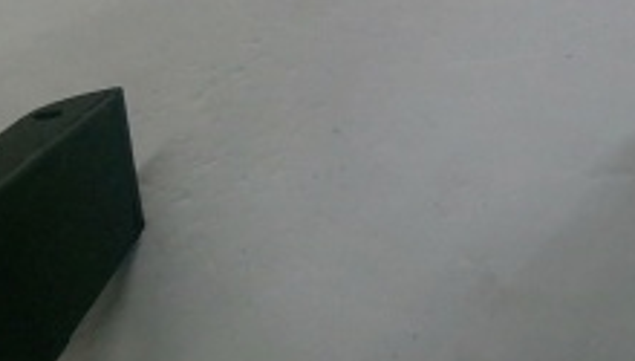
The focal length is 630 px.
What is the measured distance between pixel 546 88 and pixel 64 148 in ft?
0.25

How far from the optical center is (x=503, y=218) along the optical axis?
3.81 inches

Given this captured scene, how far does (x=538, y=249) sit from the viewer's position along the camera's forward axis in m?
0.10

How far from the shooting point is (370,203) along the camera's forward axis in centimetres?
9.9

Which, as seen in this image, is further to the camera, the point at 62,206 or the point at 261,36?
the point at 261,36

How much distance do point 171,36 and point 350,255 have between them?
51 millimetres

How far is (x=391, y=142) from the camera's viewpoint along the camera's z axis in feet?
0.34

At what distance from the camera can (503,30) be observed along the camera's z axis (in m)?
0.11

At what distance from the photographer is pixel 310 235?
0.10 metres

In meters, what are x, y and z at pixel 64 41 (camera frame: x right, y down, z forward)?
(-0.044, -0.025, 0.114)

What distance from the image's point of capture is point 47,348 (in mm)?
73

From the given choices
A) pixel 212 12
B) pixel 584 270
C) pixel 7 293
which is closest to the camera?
pixel 7 293

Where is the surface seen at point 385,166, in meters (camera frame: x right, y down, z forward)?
(0.011, -0.002, 0.101)

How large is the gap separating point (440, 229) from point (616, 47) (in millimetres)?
47

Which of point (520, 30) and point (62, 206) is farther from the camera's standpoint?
point (520, 30)

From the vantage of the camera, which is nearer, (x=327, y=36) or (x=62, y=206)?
(x=62, y=206)

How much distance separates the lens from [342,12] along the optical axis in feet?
0.37

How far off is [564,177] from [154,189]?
0.07 m

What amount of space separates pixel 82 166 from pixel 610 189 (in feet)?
0.25

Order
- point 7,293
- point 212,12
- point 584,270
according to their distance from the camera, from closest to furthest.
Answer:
point 7,293
point 584,270
point 212,12

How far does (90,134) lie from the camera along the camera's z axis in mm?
81

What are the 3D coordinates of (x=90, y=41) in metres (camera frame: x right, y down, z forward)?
(-0.039, -0.025, 0.114)
